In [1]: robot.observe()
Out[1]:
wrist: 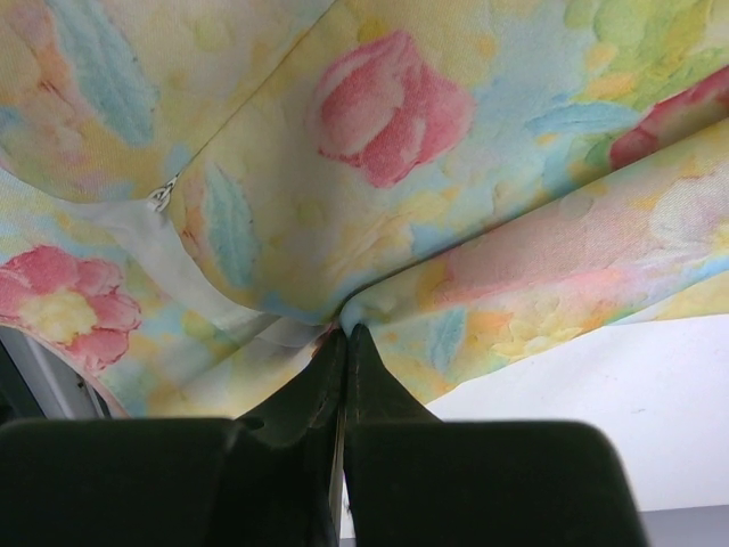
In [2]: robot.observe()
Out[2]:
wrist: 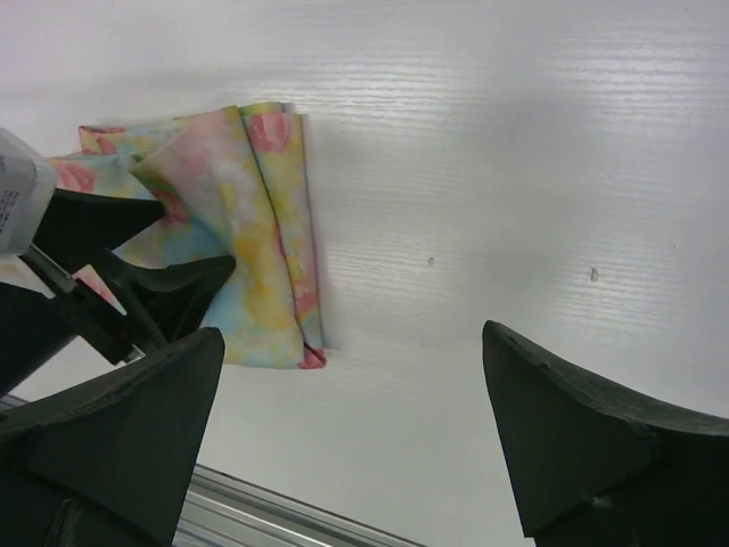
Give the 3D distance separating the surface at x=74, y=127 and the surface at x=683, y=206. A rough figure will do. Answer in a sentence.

A straight line from the surface at x=74, y=127 to the surface at x=683, y=206 would be 42 centimeters long.

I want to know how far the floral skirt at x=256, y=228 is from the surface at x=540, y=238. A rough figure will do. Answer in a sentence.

The distance separating the floral skirt at x=256, y=228 and the surface at x=540, y=238 is roughly 17 centimeters.

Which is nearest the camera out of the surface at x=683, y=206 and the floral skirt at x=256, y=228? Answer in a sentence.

Depth-wise, of the surface at x=683, y=206 and the floral skirt at x=256, y=228, the nearer is the surface at x=683, y=206.

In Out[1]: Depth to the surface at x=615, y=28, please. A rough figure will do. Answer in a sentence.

The depth at the surface at x=615, y=28 is 9 centimeters.

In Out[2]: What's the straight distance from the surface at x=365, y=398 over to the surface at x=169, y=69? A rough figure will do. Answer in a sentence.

As the crow flies, the surface at x=365, y=398 to the surface at x=169, y=69 is 27 centimeters.

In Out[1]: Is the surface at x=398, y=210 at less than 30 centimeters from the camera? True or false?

True

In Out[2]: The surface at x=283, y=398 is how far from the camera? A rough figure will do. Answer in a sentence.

The surface at x=283, y=398 lies at roughly 36 centimeters from the camera.

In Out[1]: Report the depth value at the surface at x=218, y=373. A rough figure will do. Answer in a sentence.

The range from the camera to the surface at x=218, y=373 is 16 centimeters.

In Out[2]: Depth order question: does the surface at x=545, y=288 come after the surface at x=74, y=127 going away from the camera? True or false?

False

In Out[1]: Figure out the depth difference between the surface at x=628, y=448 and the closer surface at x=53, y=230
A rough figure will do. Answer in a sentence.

The camera's distance to the surface at x=628, y=448 is greater than its distance to the surface at x=53, y=230 by 17 centimeters.

